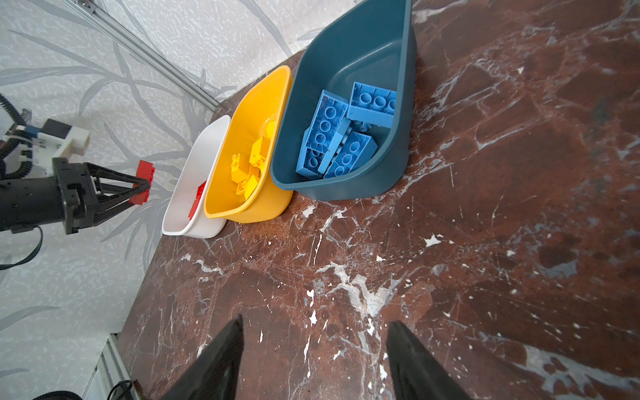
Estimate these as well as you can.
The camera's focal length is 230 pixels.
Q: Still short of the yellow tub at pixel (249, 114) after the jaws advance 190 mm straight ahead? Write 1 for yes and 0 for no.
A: 1
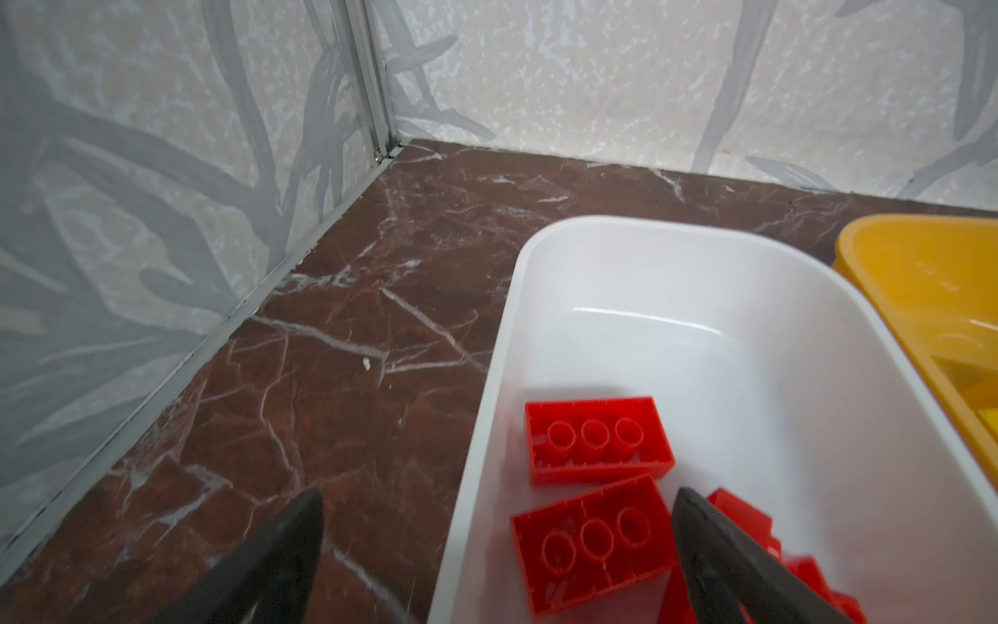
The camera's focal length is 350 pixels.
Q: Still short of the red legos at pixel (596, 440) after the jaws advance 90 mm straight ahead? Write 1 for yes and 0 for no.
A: 0
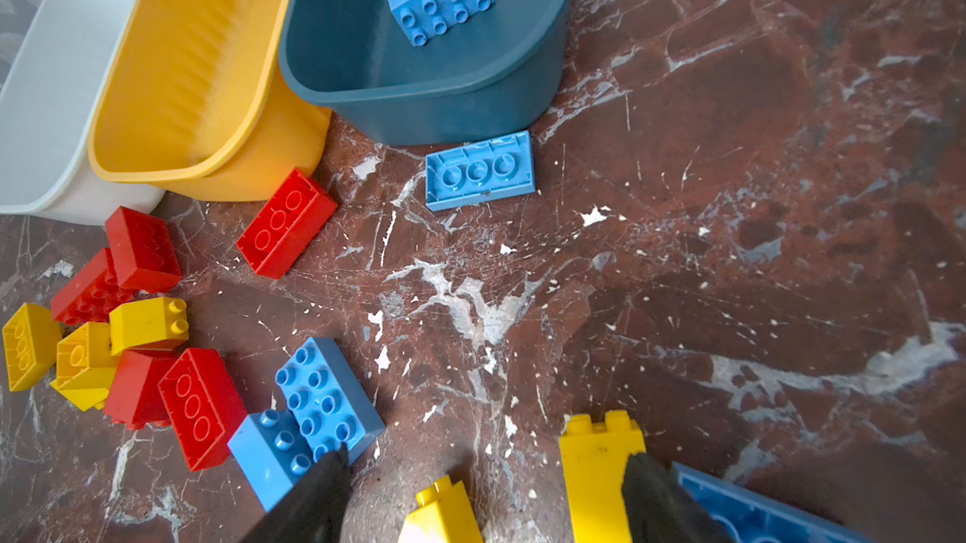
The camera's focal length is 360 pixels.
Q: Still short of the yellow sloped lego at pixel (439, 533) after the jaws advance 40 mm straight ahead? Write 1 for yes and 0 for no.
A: 0
